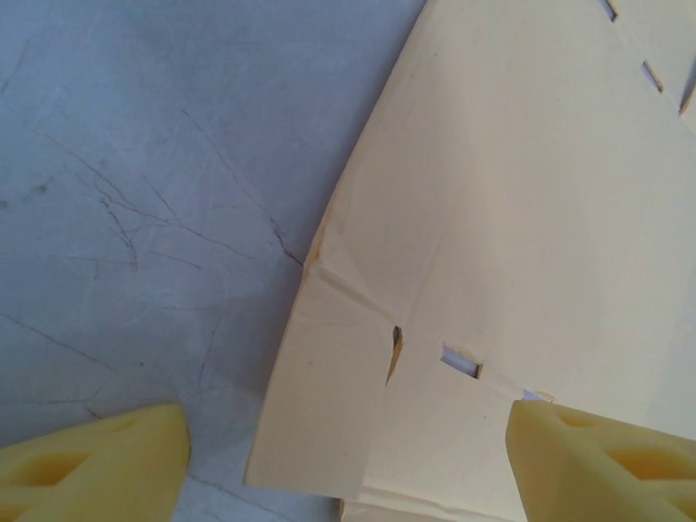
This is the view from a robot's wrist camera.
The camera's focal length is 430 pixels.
Q: is the camera less than 20 cm away from the surface at (463, 186)
True or false?
A: True
Q: Would the surface at (467, 143) be more than 20 cm from the camera in this shot? True or false?
A: False
Q: The surface at (332, 414) nearer to the lens than the surface at (471, 236)? True or false?
A: True
Q: Estimate how far from the lens the surface at (619, 158) is. Round it.
A: 17 cm
Q: i need the depth for the surface at (573, 42)
Round it.
A: 15 cm
